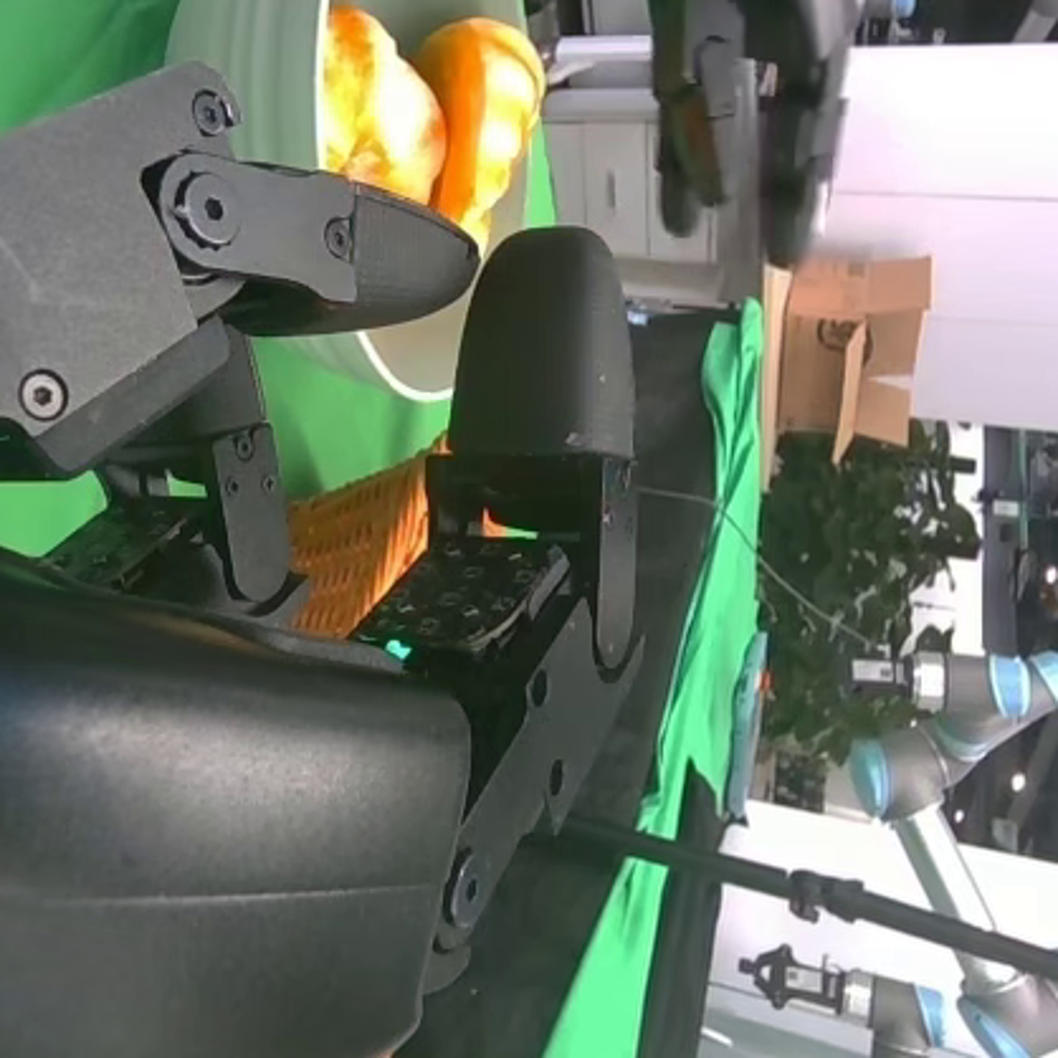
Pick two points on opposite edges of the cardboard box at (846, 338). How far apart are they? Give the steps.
Physical size ≈ 47.2 cm
Opposite edges: (846, 261), (846, 449)
Size in the image = 449 - 261 = 188 px
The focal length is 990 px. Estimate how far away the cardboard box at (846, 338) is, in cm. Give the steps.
Distance = focal length × physical size / size in the image = 990 × 47.2 / 188 = 248.6 cm
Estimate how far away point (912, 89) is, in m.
2.26
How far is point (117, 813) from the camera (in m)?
0.07
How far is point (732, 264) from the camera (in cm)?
236.6
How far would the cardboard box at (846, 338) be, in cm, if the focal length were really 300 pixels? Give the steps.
Distance = focal length × physical size / size in the image = 300 × 47.2 / 188 = 75.3 cm
